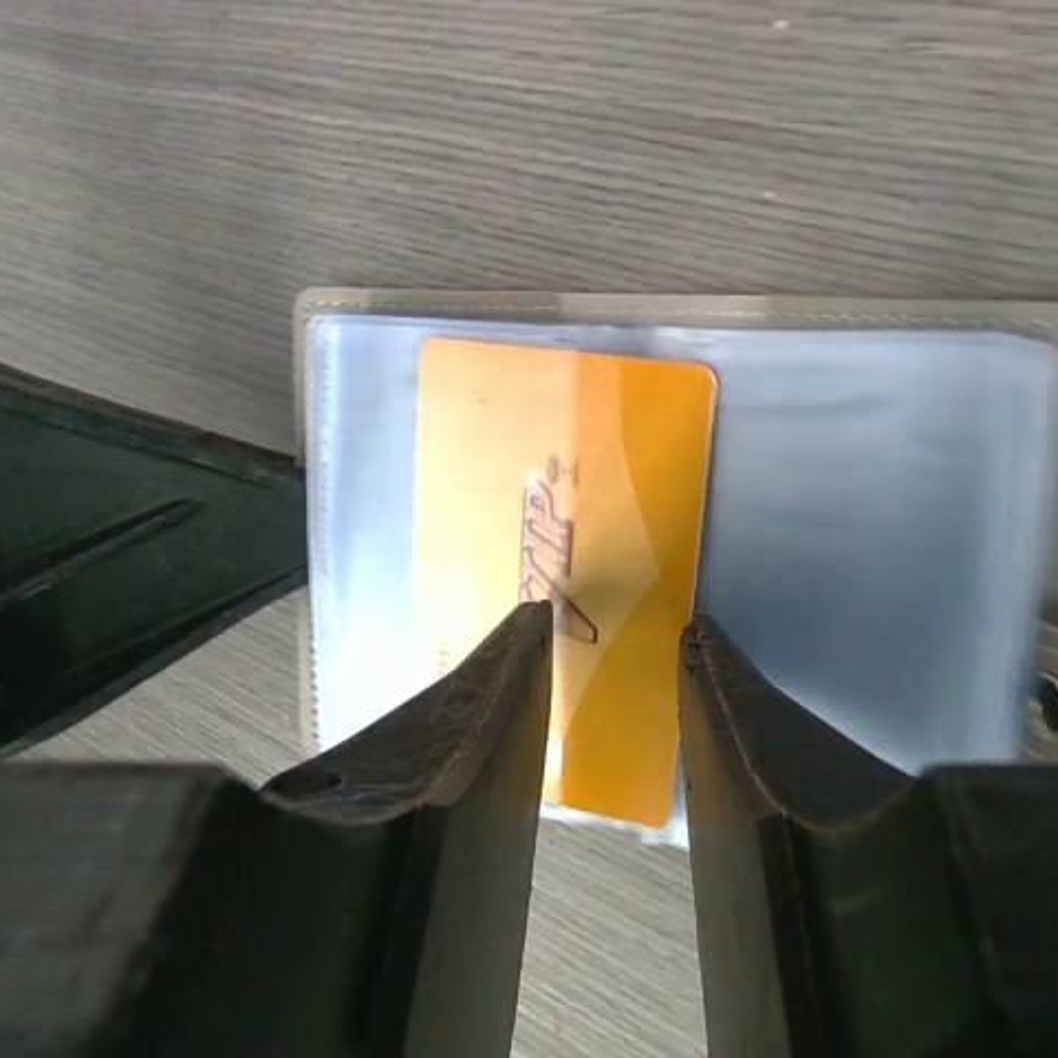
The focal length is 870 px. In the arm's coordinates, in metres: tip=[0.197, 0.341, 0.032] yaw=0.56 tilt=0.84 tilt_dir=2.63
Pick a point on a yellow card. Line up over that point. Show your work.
Yellow card: pixel (563, 461)
Where the gripper would land: (625, 625)
Gap right in the picture ≈ -0.012 m
Gap up in the picture ≈ 0.029 m
Picture right, in the arm's axes = (cos(yaw), sin(yaw)) = (cos(0.56), sin(0.56)) = (0.847, 0.531)
Picture up, in the arm's axes = (-sin(yaw), cos(yaw)) = (-0.531, 0.847)
Move = gap right × picture right + gap up × picture up = -0.012 × (0.847, 0.531) + 0.029 × (-0.531, 0.847) = (-0.026, 0.018) m
Target = tip + move = (0.197, 0.341) + (-0.026, 0.018) = (0.171, 0.359) m
Length of the move = √((-0.026)² + 0.018²) = 0.032 m
Lined up before moving (within 0.02 m)? 0.032 ≥ 0.02, so no
